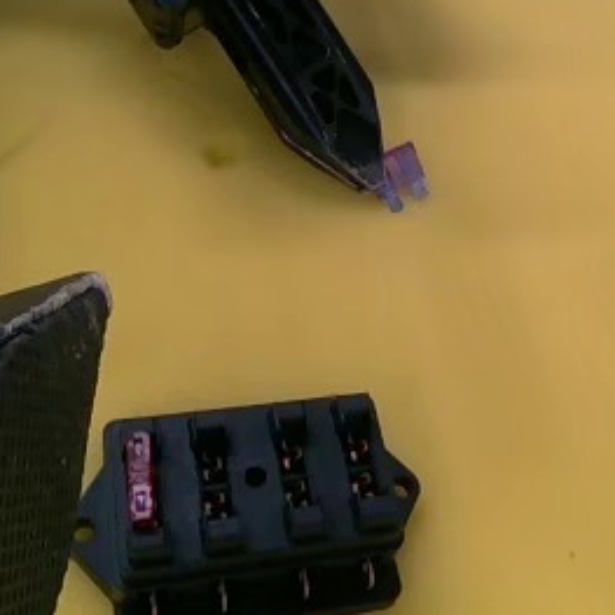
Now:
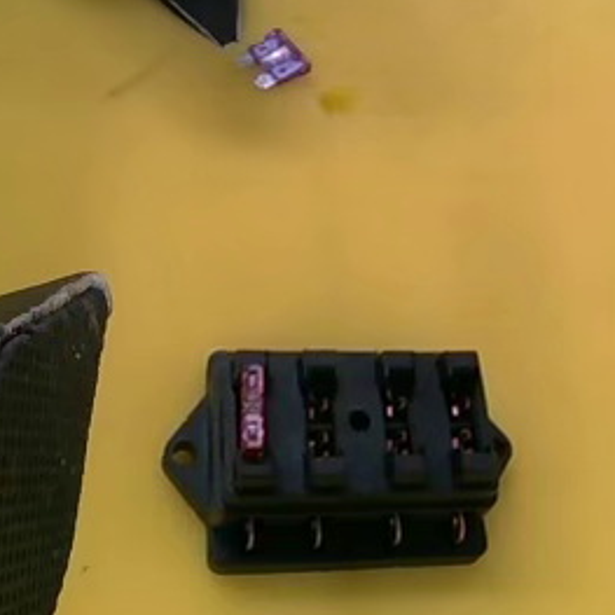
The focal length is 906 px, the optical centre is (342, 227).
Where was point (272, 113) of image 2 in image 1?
[156, 171]
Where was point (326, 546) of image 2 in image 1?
[233, 609]
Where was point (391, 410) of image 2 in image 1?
[288, 461]
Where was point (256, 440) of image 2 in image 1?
[144, 511]
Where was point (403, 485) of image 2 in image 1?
[303, 538]
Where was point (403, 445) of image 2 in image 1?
[302, 496]
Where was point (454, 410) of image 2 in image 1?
[352, 454]
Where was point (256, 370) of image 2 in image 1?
[141, 438]
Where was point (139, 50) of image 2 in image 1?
[17, 120]
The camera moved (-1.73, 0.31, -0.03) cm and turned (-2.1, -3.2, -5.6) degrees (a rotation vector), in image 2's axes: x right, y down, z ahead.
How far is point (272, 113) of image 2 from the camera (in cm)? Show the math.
Match in image 1: (156, 171)
Lens distortion: small
Corrected for the turn = (156, 171) rotated by (2.1, 3.2, 5.6) degrees = (215, 123)
Parallax in x = 215 - 272 = -57 px
Pixels from centre = 215 - 342 = -127 px
Depth = (focal length × move right - pixels from centre × move ahead) / parallax = (906 × (-1.73) - (-127) × (-0.03)) / (-57) = (-1567.38 - 3.81) / (-57) = -1571.19 / (-57) = 27.6 cm
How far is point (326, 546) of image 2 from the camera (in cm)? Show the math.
Match in image 1: (233, 609)
Lens distortion: small
Corrected for the turn = (233, 609) rotated by (2.1, 3.2, 5.6) degrees = (251, 559)
Parallax in x = 251 - 326 = -75 px
Pixels from centre = 251 - 342 = -91 px
Depth = (focal length × move right - pixels from centre × move ahead) / parallax = (906 × (-1.73) - (-91) × (-0.03)) / (-75) = (-1567.38 - 2.73) / (-75) = -1570.11 / (-75) = 20.9 cm
